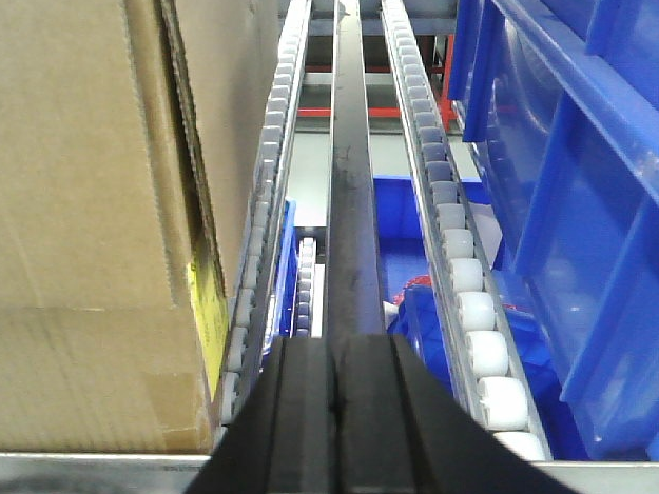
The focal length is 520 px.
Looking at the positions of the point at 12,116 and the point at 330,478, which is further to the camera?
the point at 12,116

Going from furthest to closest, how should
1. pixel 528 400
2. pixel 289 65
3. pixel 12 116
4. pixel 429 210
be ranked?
pixel 289 65 > pixel 429 210 > pixel 528 400 > pixel 12 116

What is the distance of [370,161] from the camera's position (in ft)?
1.691

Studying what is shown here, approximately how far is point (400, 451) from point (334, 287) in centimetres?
27.0

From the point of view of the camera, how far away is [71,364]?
22.4cm

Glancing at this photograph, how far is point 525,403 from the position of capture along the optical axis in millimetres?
317

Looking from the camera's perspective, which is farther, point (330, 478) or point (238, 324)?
point (238, 324)

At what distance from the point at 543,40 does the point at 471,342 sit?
7.21 inches

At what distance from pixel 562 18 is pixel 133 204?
9.68 inches

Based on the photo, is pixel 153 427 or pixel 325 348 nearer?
pixel 325 348

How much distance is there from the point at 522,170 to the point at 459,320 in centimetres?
11.3

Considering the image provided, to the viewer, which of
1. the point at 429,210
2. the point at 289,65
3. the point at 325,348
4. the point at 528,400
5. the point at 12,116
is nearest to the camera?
the point at 325,348

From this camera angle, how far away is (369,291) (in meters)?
0.345

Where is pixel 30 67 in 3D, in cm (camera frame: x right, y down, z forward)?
(-8.0, -4.8, 14.0)

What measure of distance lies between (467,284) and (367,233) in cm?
9.0

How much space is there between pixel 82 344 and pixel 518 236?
0.288 m

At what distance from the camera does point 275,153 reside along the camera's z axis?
547 mm

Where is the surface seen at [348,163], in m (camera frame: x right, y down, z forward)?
(0.018, -0.081, 0.504)

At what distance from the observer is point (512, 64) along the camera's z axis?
37.6 centimetres

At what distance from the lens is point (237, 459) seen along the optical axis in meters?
0.073

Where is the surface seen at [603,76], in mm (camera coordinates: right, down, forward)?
(120, -75, 228)

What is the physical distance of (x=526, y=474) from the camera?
0.066 m

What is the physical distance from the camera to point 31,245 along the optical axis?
0.175m
